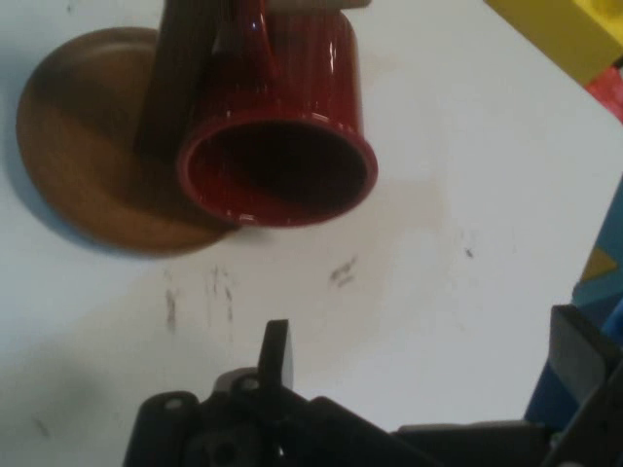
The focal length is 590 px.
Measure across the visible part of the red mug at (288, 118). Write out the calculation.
Actual span ≈ 7.9 cm
Edges: (197, 103), (361, 130)
Span in pixels = √((361 - 197)² + (130 - 103)²) = 166 px
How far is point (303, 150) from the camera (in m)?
0.356
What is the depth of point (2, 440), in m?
0.282
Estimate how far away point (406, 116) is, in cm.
45.0
